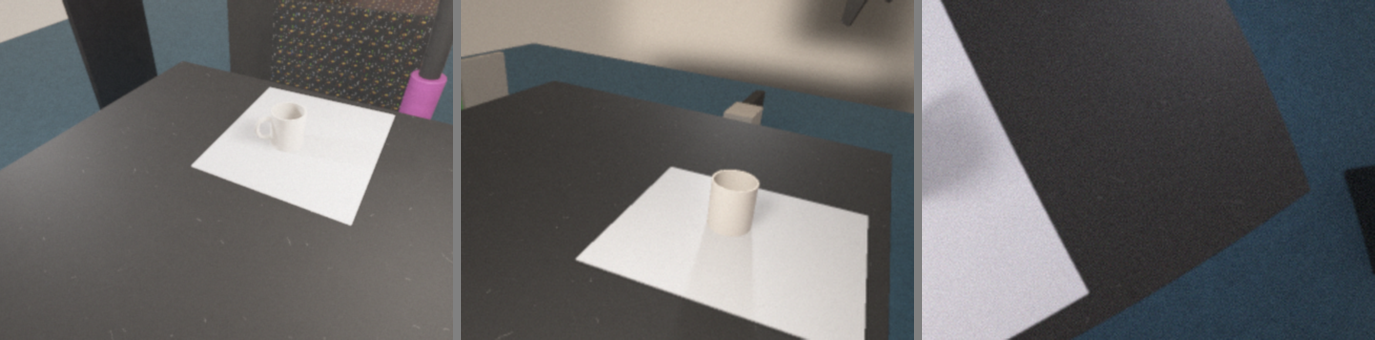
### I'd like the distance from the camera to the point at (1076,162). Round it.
0.5 m or so.

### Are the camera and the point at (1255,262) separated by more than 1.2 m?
Yes

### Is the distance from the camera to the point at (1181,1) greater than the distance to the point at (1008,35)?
Yes

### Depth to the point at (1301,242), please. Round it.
The camera is 1.8 m from the point at (1301,242).

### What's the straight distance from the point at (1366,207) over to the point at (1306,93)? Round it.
The distance is about 0.6 m.

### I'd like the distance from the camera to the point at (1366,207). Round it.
The camera is 1.9 m from the point at (1366,207).

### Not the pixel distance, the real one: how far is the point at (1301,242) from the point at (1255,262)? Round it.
Estimated: 0.3 m.

